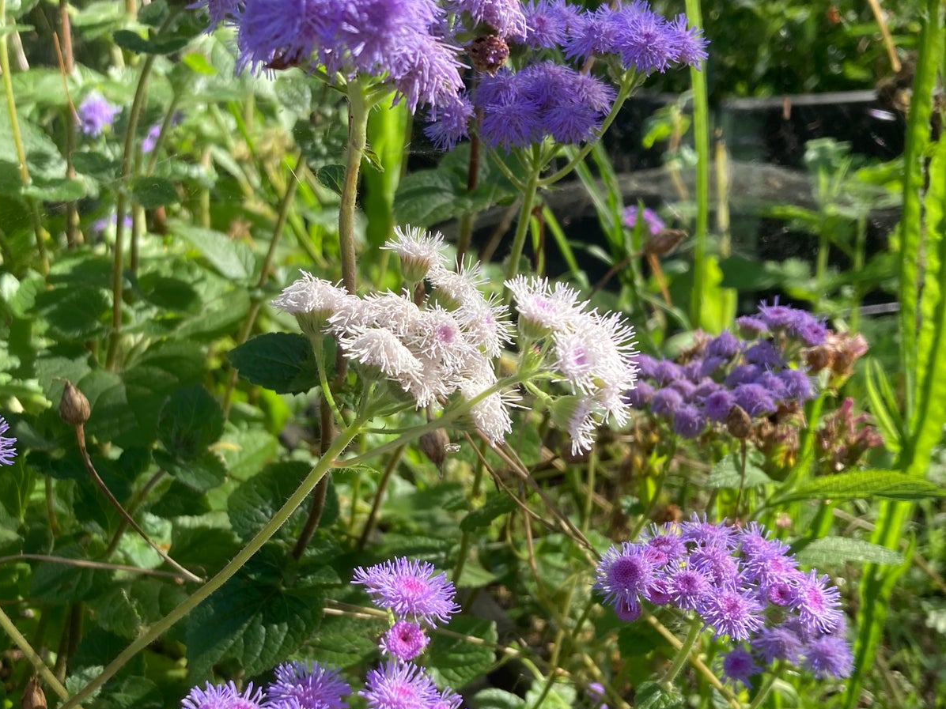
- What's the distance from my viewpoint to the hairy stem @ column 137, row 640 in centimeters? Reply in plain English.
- The hairy stem @ column 137, row 640 has a depth from the camera of 26 cm.
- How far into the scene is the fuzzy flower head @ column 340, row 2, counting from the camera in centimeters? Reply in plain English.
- Measured from the camera, the fuzzy flower head @ column 340, row 2 is 22 cm away.
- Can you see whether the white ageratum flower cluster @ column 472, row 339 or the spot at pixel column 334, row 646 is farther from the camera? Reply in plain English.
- In this photo, of the white ageratum flower cluster @ column 472, row 339 and the spot at pixel column 334, row 646, the more distant one is the spot at pixel column 334, row 646.
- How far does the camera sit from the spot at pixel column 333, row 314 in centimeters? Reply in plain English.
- In camera coordinates, the spot at pixel column 333, row 314 has a depth of 24 cm.
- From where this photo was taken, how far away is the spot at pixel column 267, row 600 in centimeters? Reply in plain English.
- Relative to the camera, the spot at pixel column 267, row 600 sits at a depth of 28 cm.
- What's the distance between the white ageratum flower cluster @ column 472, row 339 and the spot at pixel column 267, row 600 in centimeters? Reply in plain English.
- Going straight from the white ageratum flower cluster @ column 472, row 339 to the spot at pixel column 267, row 600 covers 7 cm.
